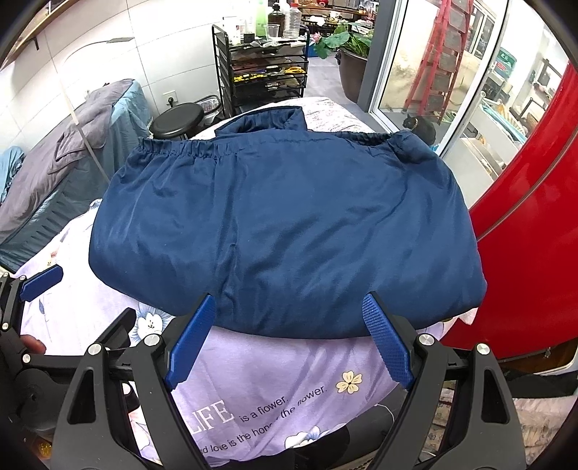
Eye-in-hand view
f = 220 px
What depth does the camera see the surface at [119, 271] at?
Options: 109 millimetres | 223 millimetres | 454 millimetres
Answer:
223 millimetres
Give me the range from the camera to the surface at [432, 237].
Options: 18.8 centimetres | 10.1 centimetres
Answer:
18.8 centimetres
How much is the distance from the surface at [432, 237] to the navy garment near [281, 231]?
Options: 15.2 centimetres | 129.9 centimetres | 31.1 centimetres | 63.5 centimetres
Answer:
15.2 centimetres
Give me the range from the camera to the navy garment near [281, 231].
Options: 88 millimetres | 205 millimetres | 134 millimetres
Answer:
205 millimetres
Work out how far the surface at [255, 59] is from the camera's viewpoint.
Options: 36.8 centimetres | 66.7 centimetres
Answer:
66.7 centimetres
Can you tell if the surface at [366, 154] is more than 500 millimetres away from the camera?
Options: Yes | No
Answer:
No
